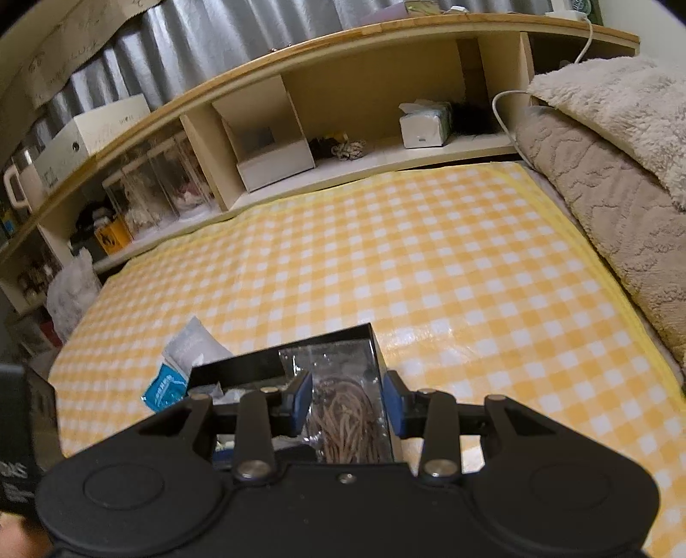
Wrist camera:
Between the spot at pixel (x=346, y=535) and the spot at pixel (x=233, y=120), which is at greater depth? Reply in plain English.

The spot at pixel (x=233, y=120) is further away.

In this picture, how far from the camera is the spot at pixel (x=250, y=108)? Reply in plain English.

It's about 25 inches away.

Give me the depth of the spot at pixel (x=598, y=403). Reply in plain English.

8 inches or so.

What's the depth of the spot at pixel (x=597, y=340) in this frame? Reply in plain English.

Looks like 10 inches.

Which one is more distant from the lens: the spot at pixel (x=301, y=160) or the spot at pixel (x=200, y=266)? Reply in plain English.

The spot at pixel (x=301, y=160) lies farther out.

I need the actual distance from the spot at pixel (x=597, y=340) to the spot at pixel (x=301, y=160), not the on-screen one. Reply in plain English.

The distance is about 27 inches.

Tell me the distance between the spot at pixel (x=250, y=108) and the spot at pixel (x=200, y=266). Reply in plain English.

The distance is about 15 inches.

